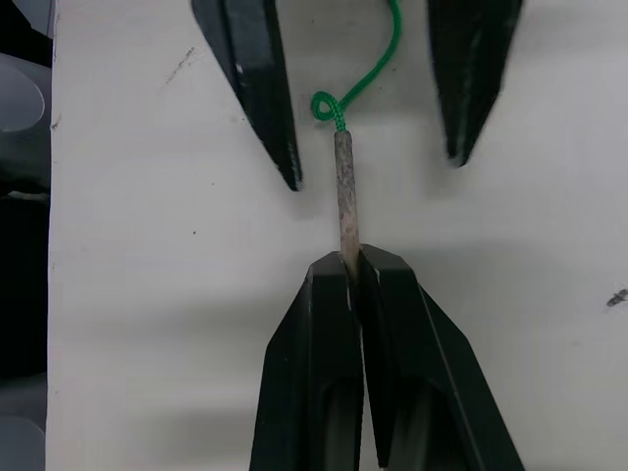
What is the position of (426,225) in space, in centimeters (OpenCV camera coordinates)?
(3.2, -0.2, 11.1)

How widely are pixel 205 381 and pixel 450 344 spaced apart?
7.1cm

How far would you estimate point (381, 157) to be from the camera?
0.376ft

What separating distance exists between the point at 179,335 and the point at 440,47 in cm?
9.9

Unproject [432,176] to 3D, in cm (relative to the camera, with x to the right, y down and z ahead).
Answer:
(3.5, -1.6, 11.4)

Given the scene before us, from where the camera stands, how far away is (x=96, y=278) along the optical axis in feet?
0.373

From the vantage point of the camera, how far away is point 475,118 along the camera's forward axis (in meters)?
0.083

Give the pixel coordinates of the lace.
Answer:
(377, 70)

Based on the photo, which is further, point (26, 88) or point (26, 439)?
point (26, 88)

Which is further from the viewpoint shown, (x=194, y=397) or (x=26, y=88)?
(x=26, y=88)

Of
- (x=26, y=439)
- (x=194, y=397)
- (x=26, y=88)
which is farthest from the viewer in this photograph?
(x=26, y=88)

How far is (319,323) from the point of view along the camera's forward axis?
66 mm

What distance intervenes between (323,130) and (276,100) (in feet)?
0.136

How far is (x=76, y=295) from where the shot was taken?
0.113 meters

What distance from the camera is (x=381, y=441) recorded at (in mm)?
67

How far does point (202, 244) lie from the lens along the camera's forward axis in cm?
11.4

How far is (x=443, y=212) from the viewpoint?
0.112 m

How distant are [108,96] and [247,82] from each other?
77 mm
